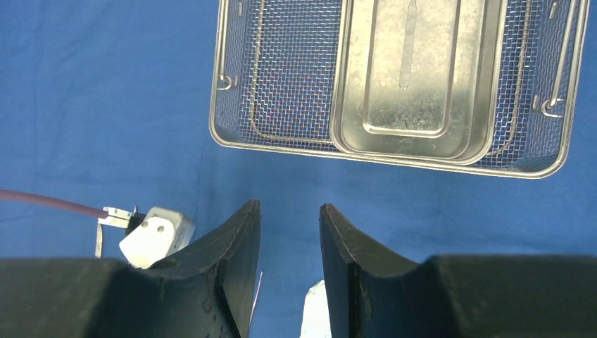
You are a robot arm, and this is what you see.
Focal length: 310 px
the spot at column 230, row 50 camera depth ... 35.6 cm
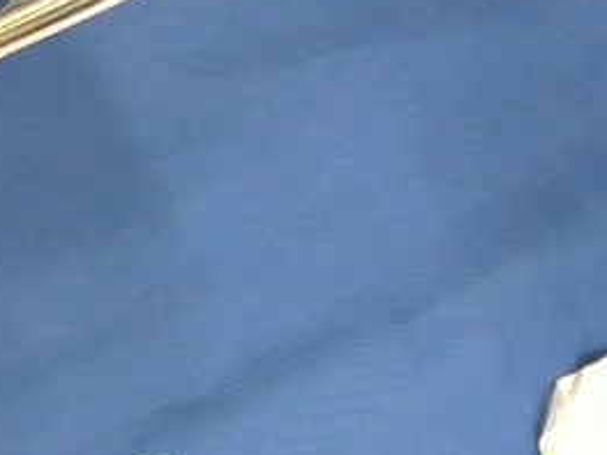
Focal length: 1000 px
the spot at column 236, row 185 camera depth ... 25.9 cm
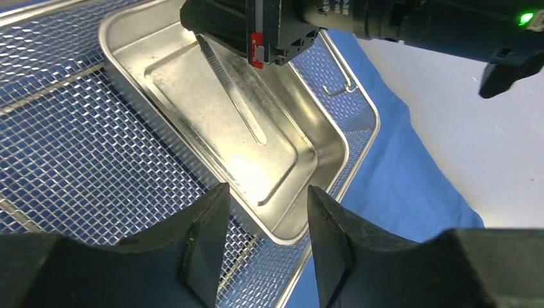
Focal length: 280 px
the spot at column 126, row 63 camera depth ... 24.1 cm
